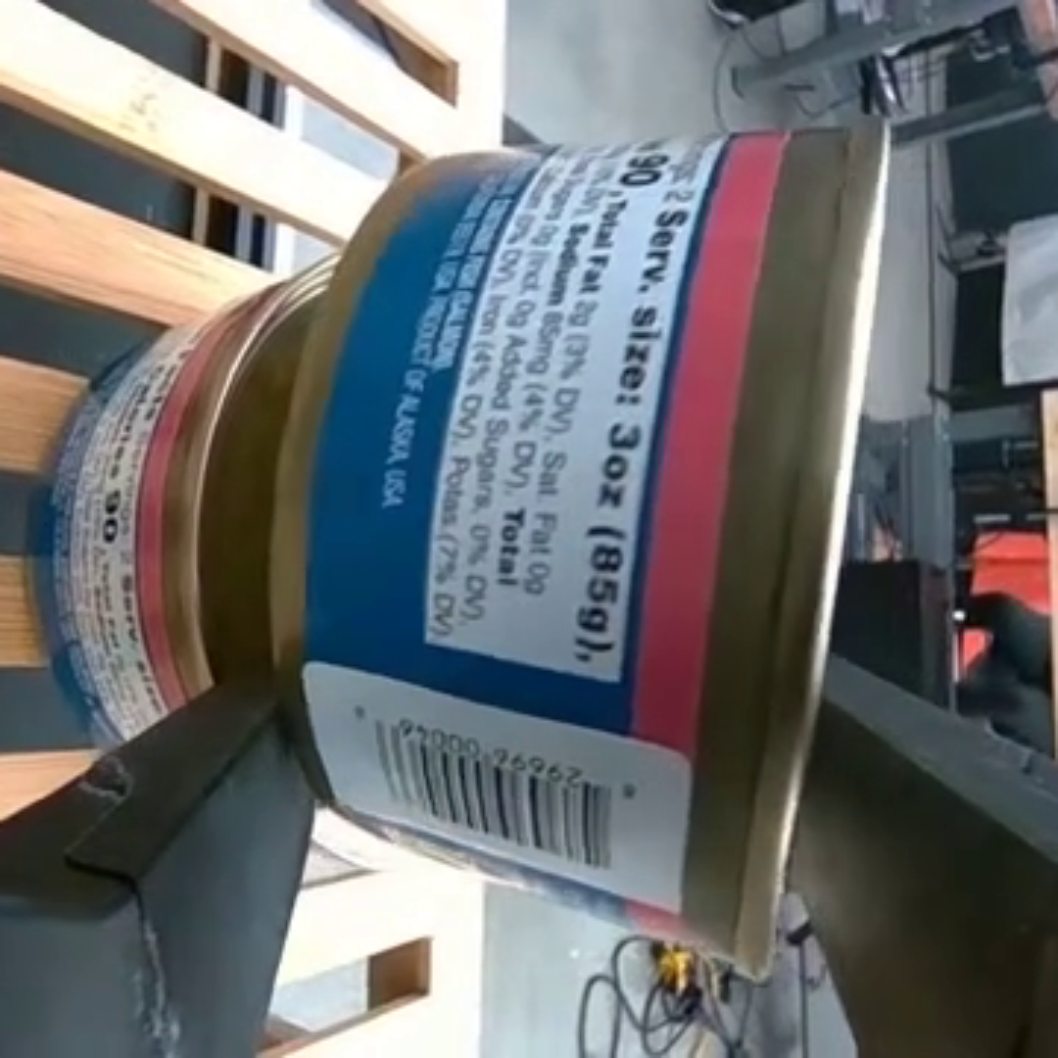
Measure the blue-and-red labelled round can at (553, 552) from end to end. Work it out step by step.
Real size ≈ 6.8 cm
Opposite edges: (508, 878), (610, 147)
Apparent size = √((610 - 508)² + (878 - 147)²) = 738 px
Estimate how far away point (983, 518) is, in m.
2.751
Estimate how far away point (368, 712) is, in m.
0.085
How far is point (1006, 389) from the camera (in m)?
4.817
